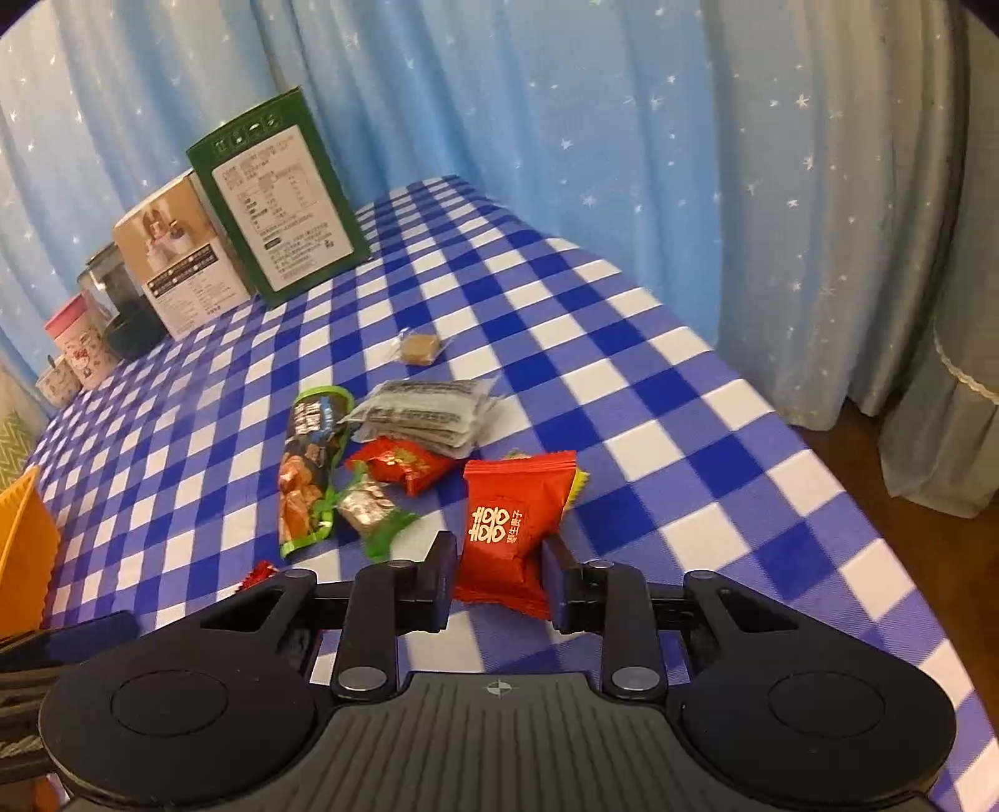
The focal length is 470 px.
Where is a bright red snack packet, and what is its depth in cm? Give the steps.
Pixel: (515, 497)
Endpoints: (496, 603), (522, 458)
Apparent span = √((522 − 496)² + (603 − 458)²) = 147 px
Real span ≈ 5.1 cm
Depth = focal length × real span / apparent span = 470 × 5.1 / 147 = 16.3 cm
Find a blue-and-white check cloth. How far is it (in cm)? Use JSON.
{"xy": [157, 486], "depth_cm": 30.2}
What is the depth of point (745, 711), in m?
0.046
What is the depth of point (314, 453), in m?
0.247
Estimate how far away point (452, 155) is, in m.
0.678
